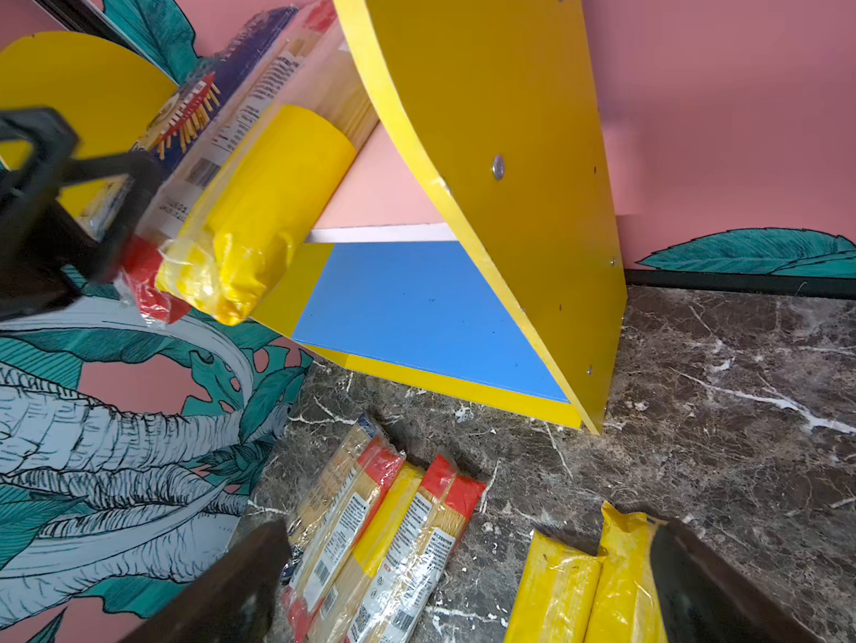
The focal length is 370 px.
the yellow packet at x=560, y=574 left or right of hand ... right
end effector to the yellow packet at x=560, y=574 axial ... 7.9 in
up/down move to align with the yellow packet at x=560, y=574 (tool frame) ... down: 13.2 in
